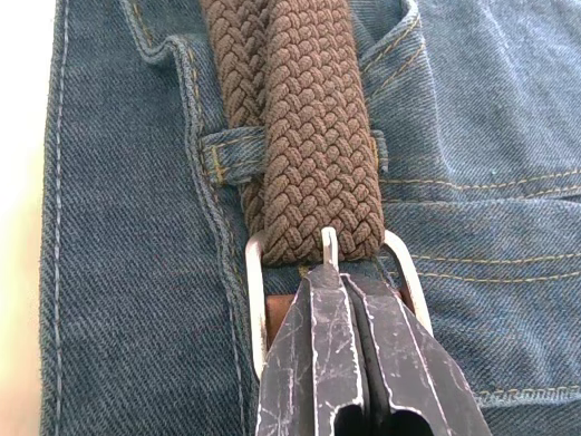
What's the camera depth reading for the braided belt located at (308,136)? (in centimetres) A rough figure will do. about 10 centimetres
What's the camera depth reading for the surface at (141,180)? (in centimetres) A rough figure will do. about 12 centimetres
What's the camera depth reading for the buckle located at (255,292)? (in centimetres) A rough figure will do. about 10 centimetres
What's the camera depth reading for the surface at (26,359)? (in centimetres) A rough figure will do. about 10 centimetres
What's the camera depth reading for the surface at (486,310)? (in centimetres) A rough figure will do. about 11 centimetres
